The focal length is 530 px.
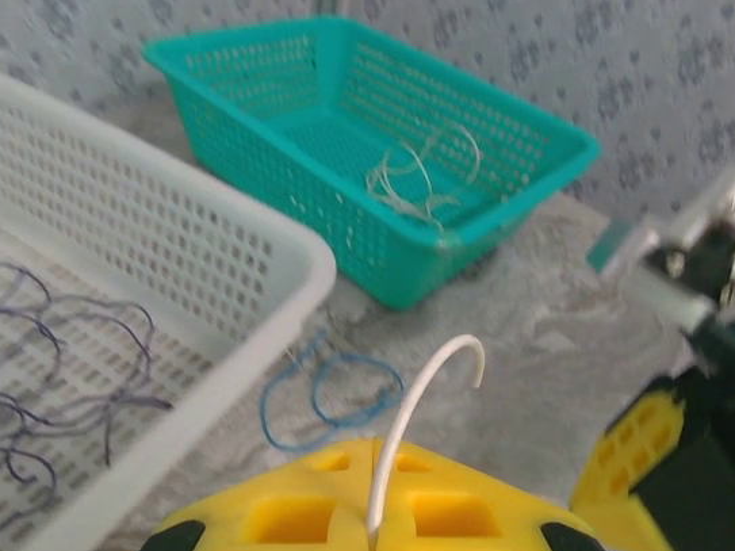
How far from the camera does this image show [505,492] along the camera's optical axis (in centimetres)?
7.1

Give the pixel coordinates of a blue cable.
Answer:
[330, 397]

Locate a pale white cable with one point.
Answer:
[420,383]

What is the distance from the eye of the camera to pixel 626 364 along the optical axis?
1.381 feet

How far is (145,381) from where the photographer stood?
327 mm

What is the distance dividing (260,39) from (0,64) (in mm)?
242

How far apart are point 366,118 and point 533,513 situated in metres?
0.598

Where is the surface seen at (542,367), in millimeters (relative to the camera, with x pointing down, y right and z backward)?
(69, 132, -402)

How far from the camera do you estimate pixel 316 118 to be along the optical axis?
62.7 cm

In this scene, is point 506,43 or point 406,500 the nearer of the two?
point 406,500

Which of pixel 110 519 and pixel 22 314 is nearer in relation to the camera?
pixel 110 519

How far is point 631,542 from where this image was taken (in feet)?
0.651

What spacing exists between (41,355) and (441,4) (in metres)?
0.600

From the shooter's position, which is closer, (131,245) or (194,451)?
(194,451)

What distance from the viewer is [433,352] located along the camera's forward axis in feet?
1.295

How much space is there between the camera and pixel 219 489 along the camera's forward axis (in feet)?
0.962

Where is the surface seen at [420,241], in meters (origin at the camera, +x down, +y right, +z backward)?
(-0.020, 0.031, -0.318)

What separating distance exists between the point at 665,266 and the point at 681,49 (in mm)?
481

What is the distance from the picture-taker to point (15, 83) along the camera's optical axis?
37.3 cm

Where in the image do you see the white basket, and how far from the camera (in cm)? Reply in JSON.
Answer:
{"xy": [168, 187], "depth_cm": 33.0}
